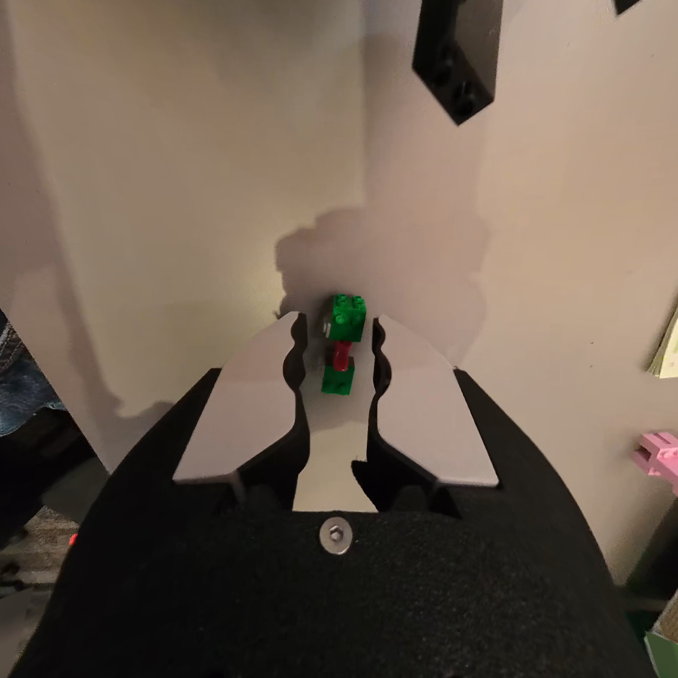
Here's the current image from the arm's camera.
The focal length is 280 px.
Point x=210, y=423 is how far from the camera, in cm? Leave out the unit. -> 7.4
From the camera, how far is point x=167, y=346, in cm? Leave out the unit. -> 16.8
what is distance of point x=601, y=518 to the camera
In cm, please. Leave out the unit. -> 23.2
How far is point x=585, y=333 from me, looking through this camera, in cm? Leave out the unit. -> 15.9
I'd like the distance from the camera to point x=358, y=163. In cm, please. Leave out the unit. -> 12.5
